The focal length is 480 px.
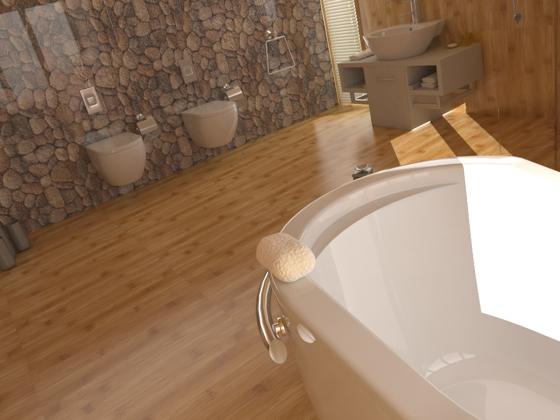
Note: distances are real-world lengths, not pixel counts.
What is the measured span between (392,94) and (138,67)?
84.2 inches

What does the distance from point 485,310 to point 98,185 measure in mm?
3391

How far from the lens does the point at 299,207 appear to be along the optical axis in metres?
3.15

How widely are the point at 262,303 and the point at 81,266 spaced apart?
223 cm

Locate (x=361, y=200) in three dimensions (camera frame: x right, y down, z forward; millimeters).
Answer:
(247, -27, 1477)

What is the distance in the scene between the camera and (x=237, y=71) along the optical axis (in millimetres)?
4590

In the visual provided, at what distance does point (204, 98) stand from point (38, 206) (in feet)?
5.58

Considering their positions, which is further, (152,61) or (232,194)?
(152,61)

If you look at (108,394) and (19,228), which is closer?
(108,394)

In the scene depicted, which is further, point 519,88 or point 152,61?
point 152,61

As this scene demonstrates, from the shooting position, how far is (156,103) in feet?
13.8

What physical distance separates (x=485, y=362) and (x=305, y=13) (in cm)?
416

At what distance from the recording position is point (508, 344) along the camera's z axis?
1527 millimetres

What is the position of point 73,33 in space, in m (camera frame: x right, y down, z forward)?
(-1.59, -1.36, 3.74)

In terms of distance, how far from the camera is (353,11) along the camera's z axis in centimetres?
471

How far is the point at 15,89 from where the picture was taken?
3.60 metres

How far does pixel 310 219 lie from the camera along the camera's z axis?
4.45ft

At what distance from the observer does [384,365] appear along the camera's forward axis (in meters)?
0.89

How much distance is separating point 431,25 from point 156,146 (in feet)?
8.17

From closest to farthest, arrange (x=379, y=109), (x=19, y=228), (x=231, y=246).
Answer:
(x=231, y=246), (x=19, y=228), (x=379, y=109)

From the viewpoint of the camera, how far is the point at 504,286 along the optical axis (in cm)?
151

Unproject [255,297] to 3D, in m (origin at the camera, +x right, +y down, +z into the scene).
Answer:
(-0.12, 0.42, 2.32)

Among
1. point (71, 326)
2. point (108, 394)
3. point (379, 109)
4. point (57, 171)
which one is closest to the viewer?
point (108, 394)
